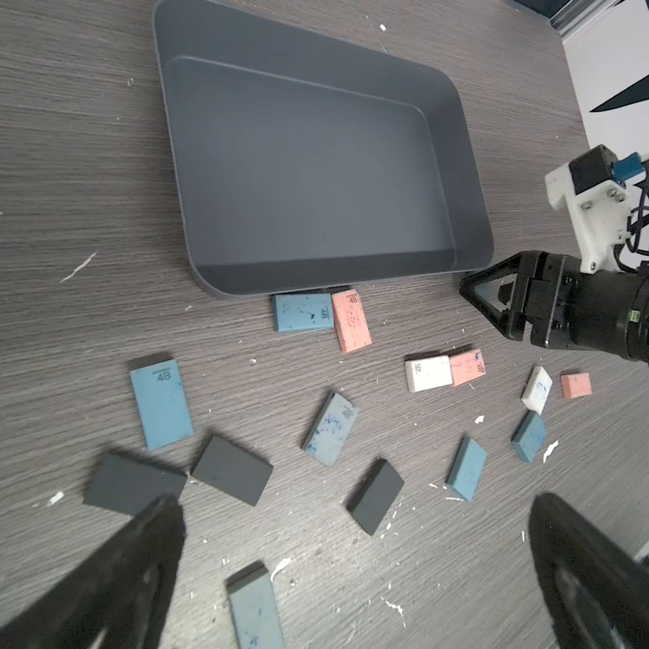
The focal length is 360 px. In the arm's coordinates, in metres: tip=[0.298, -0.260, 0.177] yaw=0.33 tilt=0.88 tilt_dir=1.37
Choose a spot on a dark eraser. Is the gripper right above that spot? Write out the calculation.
Dark eraser: pixel (373, 494)
Where the gripper would land: (221, 460)
Gap right in the picture ≈ 0.113 m
Gap up in the picture ≈ -0.028 m
Picture right, in the arm's axes = (cos(yaw), sin(yaw)) = (cos(0.33), sin(0.33)) = (0.946, 0.324)
Picture up, in the arm's axes = (-sin(yaw), cos(yaw)) = (-0.324, 0.946)
Move = gap right · picture right + gap up · picture up = 0.113 · (0.946, 0.324) + (-0.028) · (-0.324, 0.946) = (0.116, 0.010) m
Target = tip + move = (0.298, -0.260) + (0.116, 0.010) = (0.414, -0.250) m
Length of the move = √(0.116² + 0.010²) = 0.116 m
Lined up (within 0.02 m)? 0.116 ≥ 0.02, so no
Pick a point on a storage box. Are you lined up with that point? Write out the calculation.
Storage box: pixel (466, 186)
Where the gripper would land: (221, 460)
Gap right in the picture ≈ 0.215 m
Gap up in the picture ≈ 0.232 m
Picture right, in the arm's axes = (cos(yaw), sin(yaw)) = (cos(0.33), sin(0.33)) = (0.946, 0.324)
Picture up, in the arm's axes = (-sin(yaw), cos(yaw)) = (-0.324, 0.946)
Move = gap right · picture right + gap up · picture up = 0.215 · (0.946, 0.324) + 0.232 · (-0.324, 0.946) = (0.128, 0.289) m
Target = tip + move = (0.298, -0.260) + (0.128, 0.289) = (0.426, 0.029) m
Length of the move = √(0.128² + 0.289²) = 0.316 m
Lined up (within 0.02 m)? 0.316 ≥ 0.02, so no
